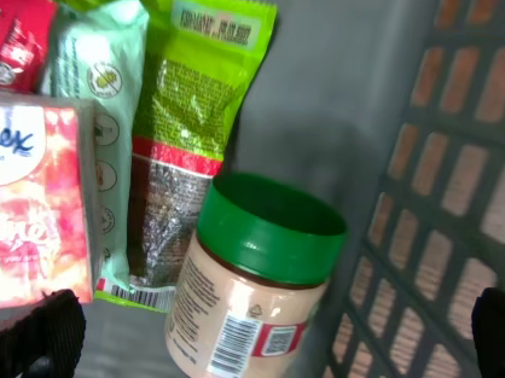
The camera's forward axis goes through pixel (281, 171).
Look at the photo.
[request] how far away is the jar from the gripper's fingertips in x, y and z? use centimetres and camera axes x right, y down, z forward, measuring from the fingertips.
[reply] (-0.4, -0.6, 5.7)
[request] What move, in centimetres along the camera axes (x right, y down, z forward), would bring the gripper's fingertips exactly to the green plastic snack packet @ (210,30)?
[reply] (-3.1, -9.9, 8.7)
